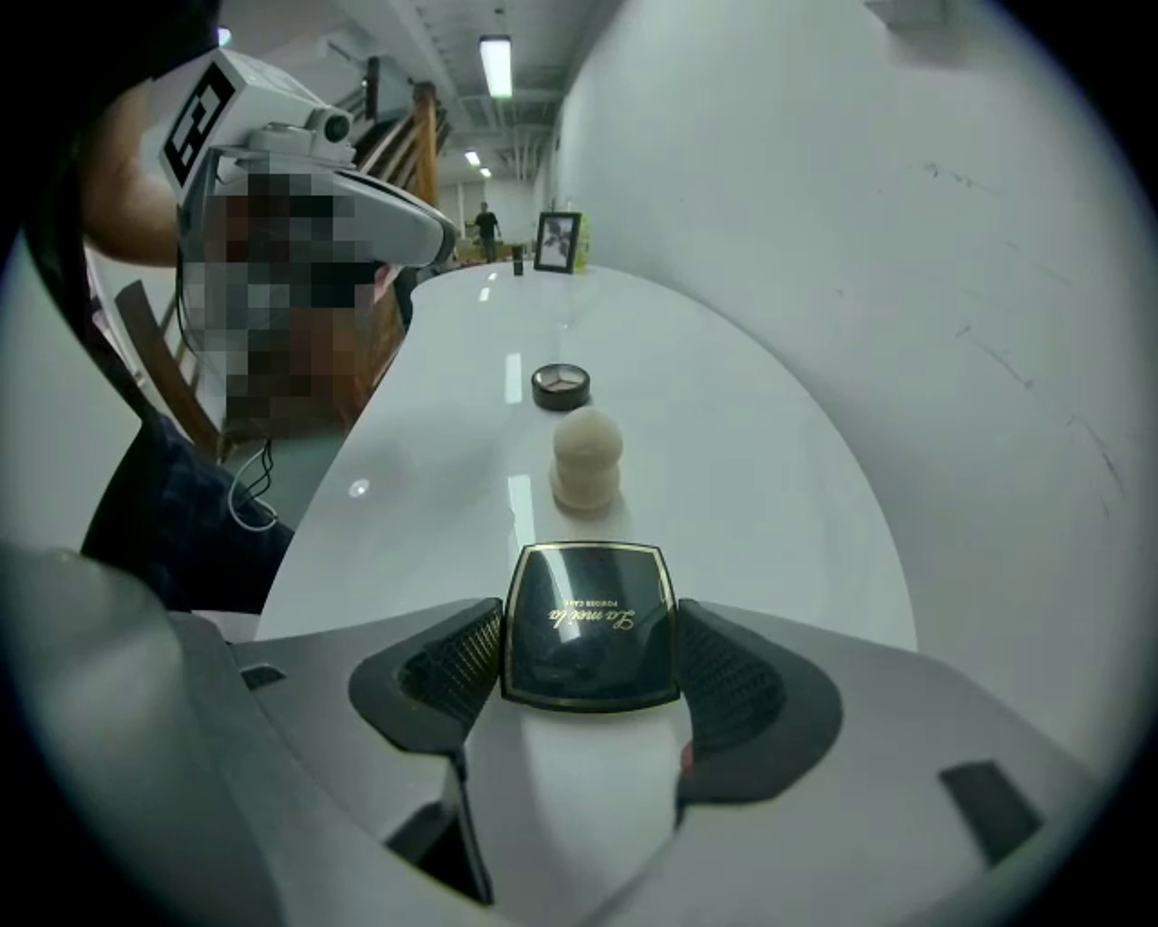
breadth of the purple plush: purple plush not visible
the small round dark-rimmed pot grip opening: 4.5 centimetres
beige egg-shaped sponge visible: 1
